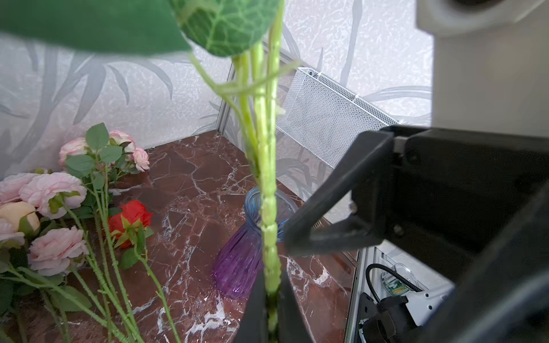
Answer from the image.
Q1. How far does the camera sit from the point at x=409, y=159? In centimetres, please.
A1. 10.3

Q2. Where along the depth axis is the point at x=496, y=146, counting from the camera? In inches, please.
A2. 2.9

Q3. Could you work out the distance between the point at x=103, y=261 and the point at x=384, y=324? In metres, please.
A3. 0.535

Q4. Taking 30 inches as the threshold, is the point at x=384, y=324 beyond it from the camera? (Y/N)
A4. N

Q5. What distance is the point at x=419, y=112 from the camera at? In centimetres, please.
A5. 53.0

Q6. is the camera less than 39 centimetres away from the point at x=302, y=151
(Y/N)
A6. N

